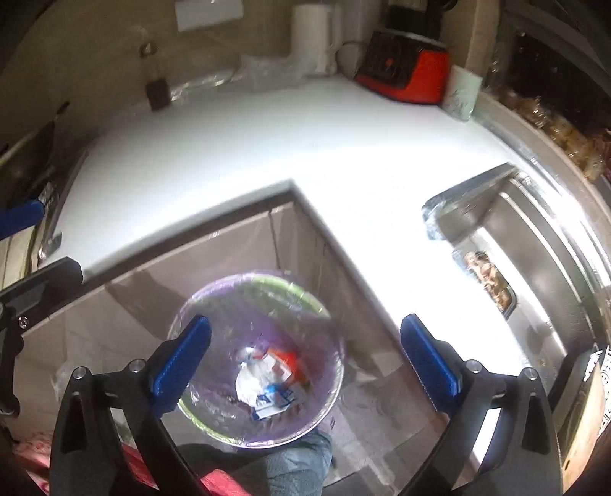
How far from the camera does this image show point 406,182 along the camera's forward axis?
27.5cm

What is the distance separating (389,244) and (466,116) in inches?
20.49

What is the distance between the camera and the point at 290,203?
32.7 cm

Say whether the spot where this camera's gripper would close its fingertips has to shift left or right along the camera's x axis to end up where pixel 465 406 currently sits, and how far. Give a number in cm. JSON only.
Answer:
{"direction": "right", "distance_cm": 4.8}

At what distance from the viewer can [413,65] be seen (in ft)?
1.223

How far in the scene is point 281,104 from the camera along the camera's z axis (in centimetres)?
42.5

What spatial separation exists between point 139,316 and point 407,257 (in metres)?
0.430

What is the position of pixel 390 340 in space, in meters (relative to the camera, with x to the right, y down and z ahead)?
(0.081, 0.084, 0.200)

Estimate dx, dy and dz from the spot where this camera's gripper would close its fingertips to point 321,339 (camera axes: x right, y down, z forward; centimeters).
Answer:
(2.4, 9.6, 20.7)

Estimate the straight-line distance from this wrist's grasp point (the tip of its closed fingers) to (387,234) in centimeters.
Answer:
13.9

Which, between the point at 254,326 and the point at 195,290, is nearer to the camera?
the point at 195,290

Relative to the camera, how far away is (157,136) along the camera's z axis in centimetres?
37.8

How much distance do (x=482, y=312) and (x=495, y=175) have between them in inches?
11.62

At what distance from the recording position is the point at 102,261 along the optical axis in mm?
215

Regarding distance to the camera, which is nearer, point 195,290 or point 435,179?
point 435,179

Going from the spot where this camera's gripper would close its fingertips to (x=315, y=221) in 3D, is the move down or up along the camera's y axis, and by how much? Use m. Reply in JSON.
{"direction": "up", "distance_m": 0.068}

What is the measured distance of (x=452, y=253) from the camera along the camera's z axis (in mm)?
215

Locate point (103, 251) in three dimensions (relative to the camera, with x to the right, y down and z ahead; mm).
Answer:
(-253, 0, 217)

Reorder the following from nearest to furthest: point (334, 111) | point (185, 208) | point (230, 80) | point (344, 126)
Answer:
point (185, 208) → point (344, 126) → point (334, 111) → point (230, 80)

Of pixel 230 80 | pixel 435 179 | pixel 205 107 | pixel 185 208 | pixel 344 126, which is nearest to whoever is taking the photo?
pixel 185 208

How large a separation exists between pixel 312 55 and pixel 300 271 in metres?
0.601

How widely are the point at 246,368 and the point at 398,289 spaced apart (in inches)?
15.18

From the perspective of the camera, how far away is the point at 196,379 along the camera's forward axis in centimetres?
30.2

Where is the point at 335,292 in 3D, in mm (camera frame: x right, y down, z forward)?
(42, 58, 323)

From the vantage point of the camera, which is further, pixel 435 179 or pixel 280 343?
pixel 280 343

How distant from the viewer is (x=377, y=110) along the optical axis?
416mm

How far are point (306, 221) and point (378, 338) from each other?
176mm
